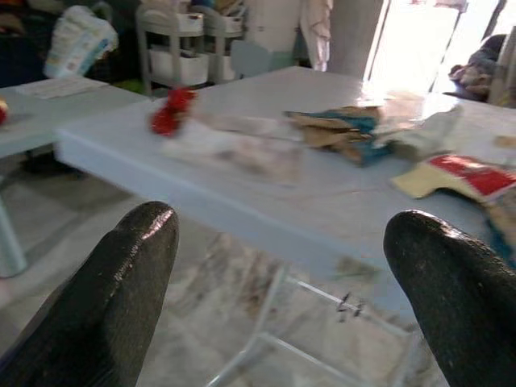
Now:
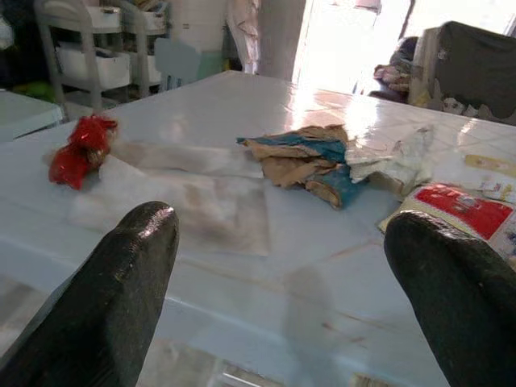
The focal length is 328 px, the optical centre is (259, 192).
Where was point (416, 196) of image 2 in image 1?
[429, 161]
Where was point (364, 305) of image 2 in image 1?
[358, 221]
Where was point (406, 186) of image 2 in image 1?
[422, 153]
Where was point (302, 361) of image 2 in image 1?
[304, 244]
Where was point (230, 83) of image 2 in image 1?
[294, 76]
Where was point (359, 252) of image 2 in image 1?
[367, 193]
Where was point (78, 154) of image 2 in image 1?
[168, 113]
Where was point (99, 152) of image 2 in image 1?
[182, 114]
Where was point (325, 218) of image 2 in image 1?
[345, 171]
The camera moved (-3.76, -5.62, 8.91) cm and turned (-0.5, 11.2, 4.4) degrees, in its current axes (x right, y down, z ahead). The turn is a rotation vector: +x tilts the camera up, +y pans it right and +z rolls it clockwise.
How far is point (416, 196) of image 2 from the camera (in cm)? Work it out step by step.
Same point in image 1: (429, 161)
Lens distortion: small
Corrected for the turn = (429, 161) rotated by (0.5, -11.2, -4.4) degrees = (352, 151)
Shift in x = 352 − 416 = -64 px
Pixels from centre = 352 − 259 = 93 px
Depth = (focal length × move right − pixels from centre × move ahead) ÷ shift = (328 × (-3.76) − 93 × 8.91) ÷ (-64) = (-1233.28 − 828.63) ÷ (-64) = -2061.91 ÷ (-64) = 32.2 cm
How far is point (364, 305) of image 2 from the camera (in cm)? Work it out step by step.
Same point in image 1: (358, 221)
Lens distortion: small
Corrected for the turn = (358, 221) rotated by (0.5, -11.2, -4.4) degrees = (293, 212)
Shift in y = 212 − 305 = -93 px
Pixels from centre = 212 − 192 = 20 px
Depth = (focal length × move down − pixels from centre × move ahead) ÷ shift = (328 × (-5.62) − 20 × 8.91) ÷ (-93) = (-1843.36 − 178.2) ÷ (-93) = -2021.56 ÷ (-93) = 21.7 cm
